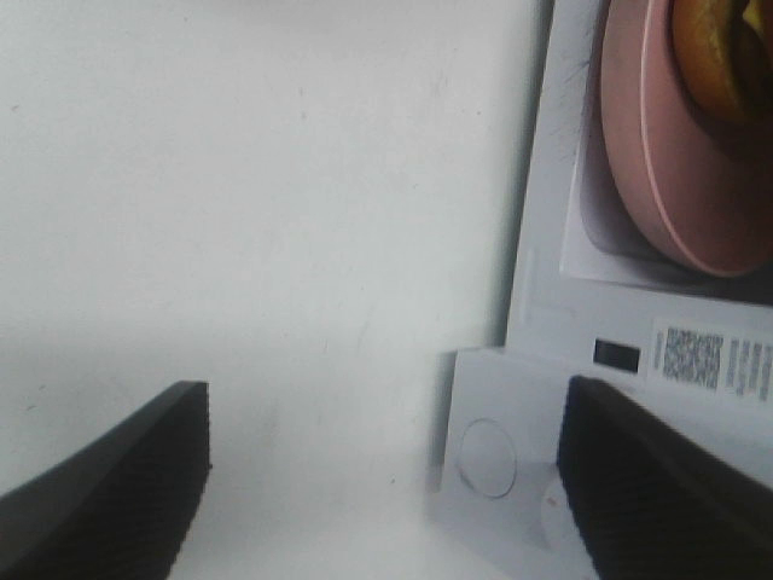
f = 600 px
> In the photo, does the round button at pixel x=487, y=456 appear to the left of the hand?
No
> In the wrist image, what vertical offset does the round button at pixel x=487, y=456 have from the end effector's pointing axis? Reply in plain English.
The round button at pixel x=487, y=456 is 11.3 centimeters down.
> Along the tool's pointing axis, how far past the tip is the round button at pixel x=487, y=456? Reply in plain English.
13.3 centimeters more.
